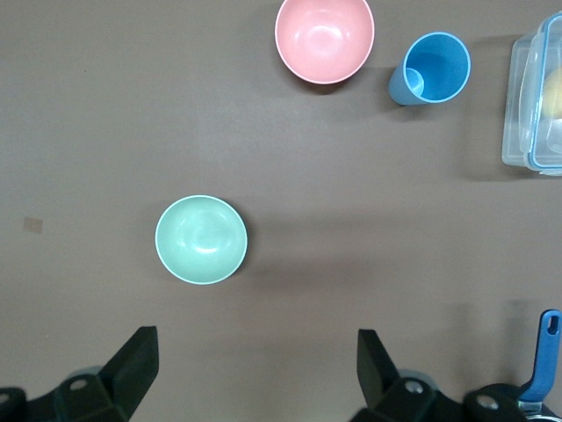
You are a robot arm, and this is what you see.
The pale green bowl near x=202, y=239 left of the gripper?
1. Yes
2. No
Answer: 1
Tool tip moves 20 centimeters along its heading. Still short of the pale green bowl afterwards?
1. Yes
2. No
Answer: 1
